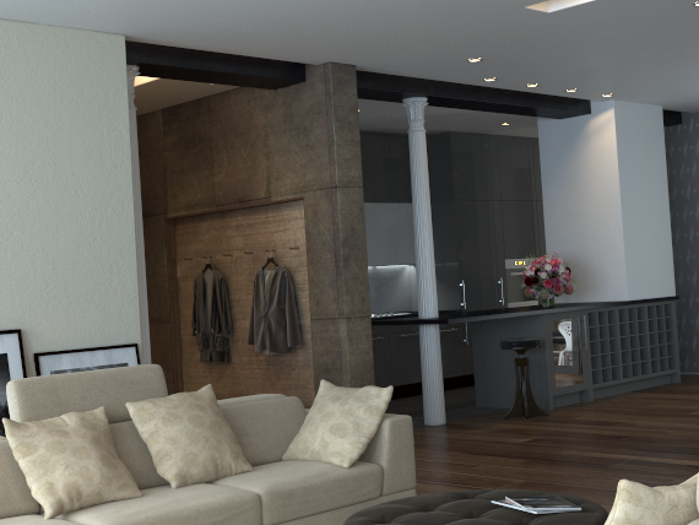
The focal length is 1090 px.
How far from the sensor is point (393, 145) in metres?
12.6

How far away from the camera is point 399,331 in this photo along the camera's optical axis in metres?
11.9

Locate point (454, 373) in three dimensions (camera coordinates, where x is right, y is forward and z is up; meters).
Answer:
(1.20, 12.45, -1.27)

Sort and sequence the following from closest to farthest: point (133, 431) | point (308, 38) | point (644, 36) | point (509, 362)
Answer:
point (133, 431) → point (308, 38) → point (644, 36) → point (509, 362)

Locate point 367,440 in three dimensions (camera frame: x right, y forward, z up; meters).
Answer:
(0.09, 5.45, -0.89)

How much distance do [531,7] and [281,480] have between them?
360 cm

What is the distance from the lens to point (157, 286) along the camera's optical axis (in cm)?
1021

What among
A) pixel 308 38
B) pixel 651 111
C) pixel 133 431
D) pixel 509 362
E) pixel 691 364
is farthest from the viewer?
pixel 691 364

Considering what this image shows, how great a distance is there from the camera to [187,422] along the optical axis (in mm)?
5237

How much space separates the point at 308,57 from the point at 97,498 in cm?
430

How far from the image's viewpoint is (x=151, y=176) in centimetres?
1024

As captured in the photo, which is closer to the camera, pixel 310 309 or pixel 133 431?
pixel 133 431

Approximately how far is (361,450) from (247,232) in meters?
4.23

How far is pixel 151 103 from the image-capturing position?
9773 millimetres

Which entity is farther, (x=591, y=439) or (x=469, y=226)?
(x=469, y=226)

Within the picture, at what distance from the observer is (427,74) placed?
907 cm

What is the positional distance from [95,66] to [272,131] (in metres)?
2.15

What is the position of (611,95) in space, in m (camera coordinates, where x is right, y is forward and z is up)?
(2.59, 10.63, 1.66)

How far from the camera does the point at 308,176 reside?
8576 millimetres

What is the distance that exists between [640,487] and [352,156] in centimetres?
616

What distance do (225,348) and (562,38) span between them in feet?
12.9

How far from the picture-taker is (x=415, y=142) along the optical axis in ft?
31.5

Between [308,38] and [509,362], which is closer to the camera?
[308,38]
